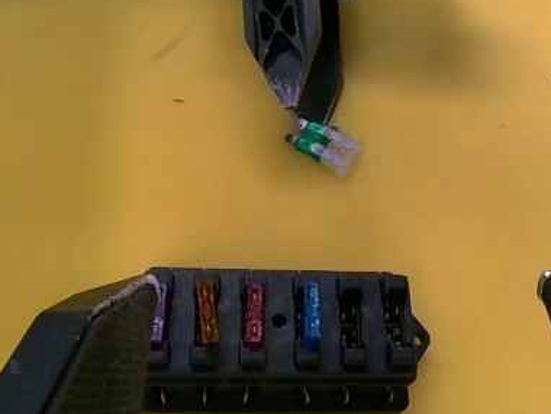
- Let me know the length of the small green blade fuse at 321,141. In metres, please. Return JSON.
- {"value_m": 0.025}
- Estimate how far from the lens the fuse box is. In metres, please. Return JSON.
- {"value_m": 0.169}
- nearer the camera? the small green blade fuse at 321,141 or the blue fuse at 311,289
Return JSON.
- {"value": "blue fuse"}
